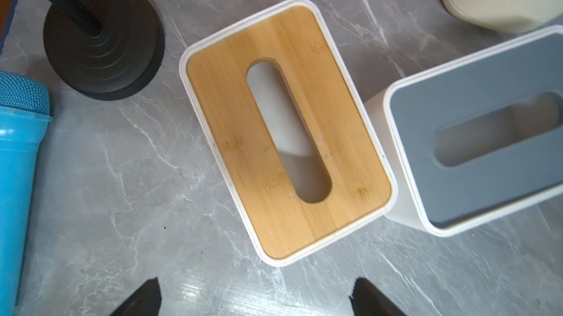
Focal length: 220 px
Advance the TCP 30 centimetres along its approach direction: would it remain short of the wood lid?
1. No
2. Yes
1. No
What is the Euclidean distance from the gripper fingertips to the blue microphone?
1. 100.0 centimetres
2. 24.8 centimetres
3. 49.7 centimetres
2. 24.8 centimetres
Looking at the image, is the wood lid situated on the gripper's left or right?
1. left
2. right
2. right
